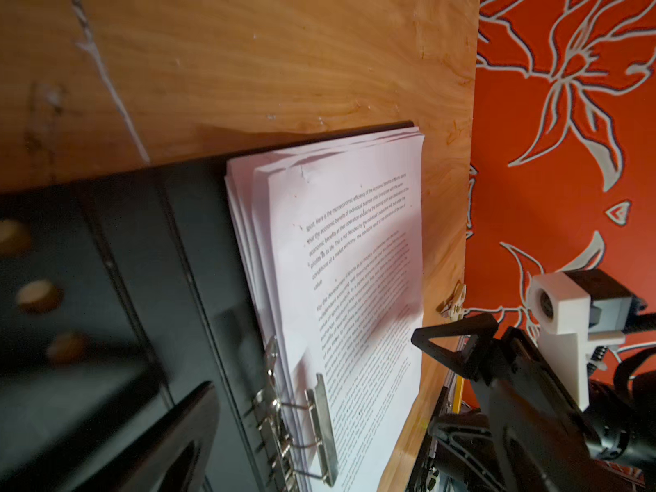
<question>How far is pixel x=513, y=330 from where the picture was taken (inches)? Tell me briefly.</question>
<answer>Somewhere near 9.7 inches.</answer>
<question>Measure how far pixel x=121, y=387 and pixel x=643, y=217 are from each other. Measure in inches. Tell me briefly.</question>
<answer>I'd say 28.5 inches.</answer>
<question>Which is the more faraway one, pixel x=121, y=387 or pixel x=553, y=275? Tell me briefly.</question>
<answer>Pixel x=553, y=275 is the more distant one.</answer>
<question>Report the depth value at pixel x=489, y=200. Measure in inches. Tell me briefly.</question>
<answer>Roughly 23.0 inches.</answer>
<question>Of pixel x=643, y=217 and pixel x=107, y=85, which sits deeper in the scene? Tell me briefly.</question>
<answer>Pixel x=643, y=217 is farther.</answer>
